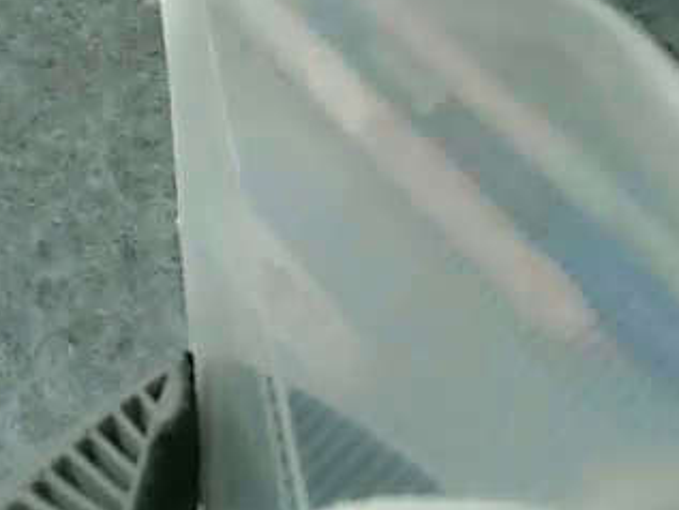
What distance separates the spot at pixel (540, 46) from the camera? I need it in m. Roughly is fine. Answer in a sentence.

The estimated depth of the spot at pixel (540, 46) from the camera is 0.28 meters.

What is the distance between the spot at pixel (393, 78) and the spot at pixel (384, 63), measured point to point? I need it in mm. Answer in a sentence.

The actual distance between the spot at pixel (393, 78) and the spot at pixel (384, 63) is close to 5 millimeters.

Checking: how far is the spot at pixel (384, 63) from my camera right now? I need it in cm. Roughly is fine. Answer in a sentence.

Relative to the camera, the spot at pixel (384, 63) sits at a depth of 26 centimeters.

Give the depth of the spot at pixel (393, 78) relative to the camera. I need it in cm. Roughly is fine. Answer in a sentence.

Looking through the camera, the spot at pixel (393, 78) is about 26 centimeters away.

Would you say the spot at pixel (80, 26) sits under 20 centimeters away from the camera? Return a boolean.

False

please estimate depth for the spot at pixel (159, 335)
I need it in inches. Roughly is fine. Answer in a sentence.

The distance between the lens and the spot at pixel (159, 335) is 10 inches.

